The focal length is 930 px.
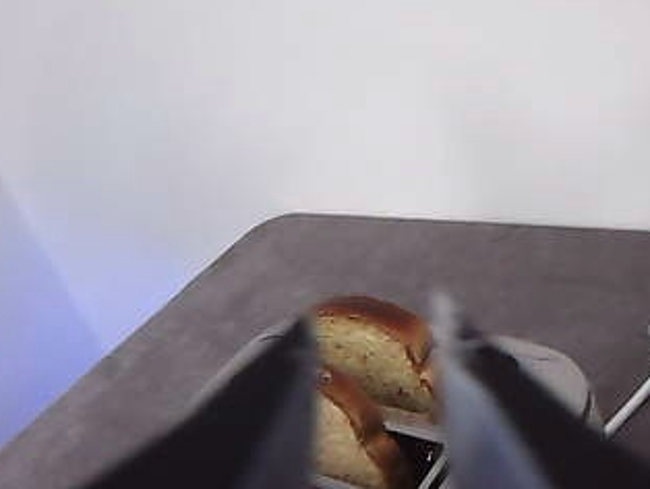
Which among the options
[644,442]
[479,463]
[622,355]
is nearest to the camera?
[479,463]

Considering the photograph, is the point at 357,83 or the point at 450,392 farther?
the point at 357,83

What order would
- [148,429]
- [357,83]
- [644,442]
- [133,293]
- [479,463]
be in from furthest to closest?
[133,293], [357,83], [148,429], [644,442], [479,463]

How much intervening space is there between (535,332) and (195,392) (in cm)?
33.7

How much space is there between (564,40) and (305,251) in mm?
416

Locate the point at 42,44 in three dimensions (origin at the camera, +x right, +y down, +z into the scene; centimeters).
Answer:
(-36.7, -26.1, 122.4)

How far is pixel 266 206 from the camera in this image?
46.54 inches

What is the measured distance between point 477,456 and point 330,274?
920 millimetres

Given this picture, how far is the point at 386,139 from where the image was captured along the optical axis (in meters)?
0.998

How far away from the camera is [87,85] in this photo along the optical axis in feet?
4.018

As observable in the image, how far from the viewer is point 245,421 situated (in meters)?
0.098

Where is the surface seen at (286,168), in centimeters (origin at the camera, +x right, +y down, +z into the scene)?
(-4.6, -9.1, 111.7)

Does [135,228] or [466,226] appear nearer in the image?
[466,226]

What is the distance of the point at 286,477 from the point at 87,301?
5.002 feet

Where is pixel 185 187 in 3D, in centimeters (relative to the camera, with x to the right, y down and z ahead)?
(-18.5, -7.6, 124.8)

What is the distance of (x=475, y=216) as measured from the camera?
3.263 ft

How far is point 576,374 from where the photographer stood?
487mm

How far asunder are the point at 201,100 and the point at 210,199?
160 millimetres

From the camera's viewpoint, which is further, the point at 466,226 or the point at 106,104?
the point at 106,104

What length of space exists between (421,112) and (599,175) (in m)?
0.192

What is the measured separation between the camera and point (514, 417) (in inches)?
3.87

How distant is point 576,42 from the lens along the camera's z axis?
2.618 ft

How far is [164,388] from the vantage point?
0.963m
